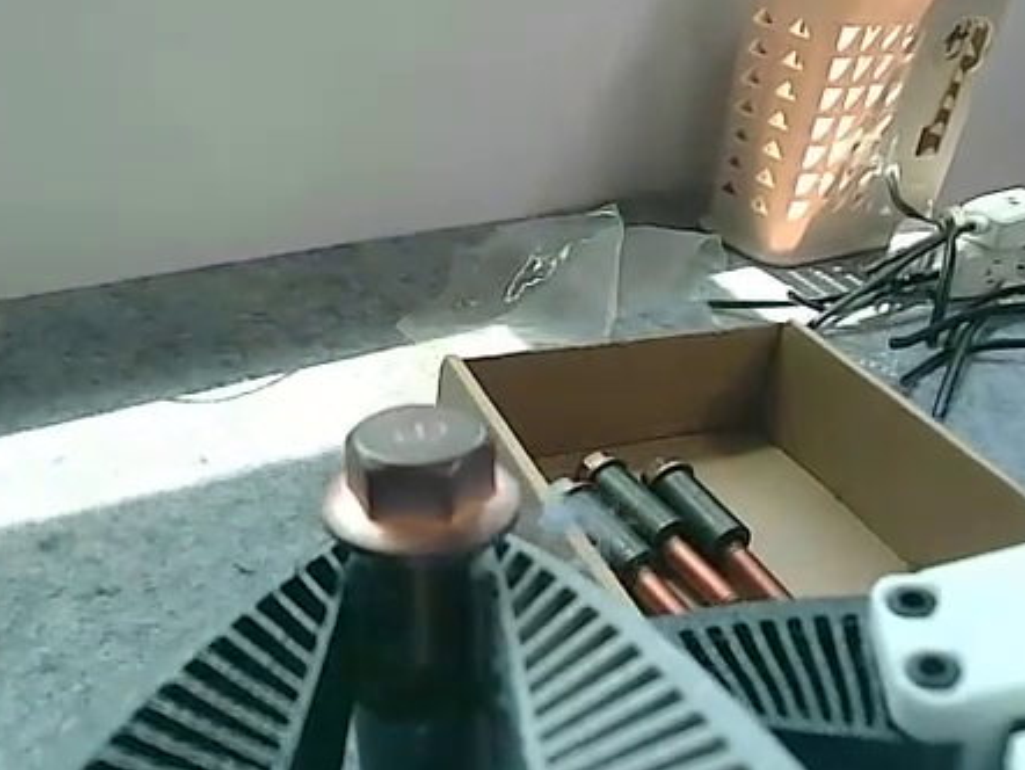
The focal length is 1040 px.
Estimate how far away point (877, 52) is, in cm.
58.2
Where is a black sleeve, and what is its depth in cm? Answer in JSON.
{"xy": [411, 708], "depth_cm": 11.6}
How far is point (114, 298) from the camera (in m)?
0.495
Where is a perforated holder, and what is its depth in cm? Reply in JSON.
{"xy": [859, 38], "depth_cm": 56.8}
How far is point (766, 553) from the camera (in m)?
0.370
